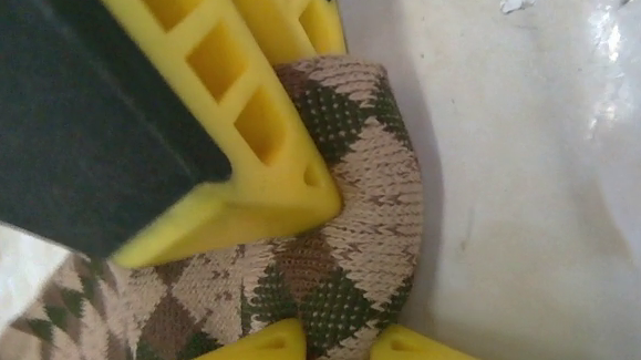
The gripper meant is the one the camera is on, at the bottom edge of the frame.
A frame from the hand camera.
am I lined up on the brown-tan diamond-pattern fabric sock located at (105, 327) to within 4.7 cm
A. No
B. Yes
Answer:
A
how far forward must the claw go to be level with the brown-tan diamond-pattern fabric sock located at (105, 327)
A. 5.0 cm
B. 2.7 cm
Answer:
A
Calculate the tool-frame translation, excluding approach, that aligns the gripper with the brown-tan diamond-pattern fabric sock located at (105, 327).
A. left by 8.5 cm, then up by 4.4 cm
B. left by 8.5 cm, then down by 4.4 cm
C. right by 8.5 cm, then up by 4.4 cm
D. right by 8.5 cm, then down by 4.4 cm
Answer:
B
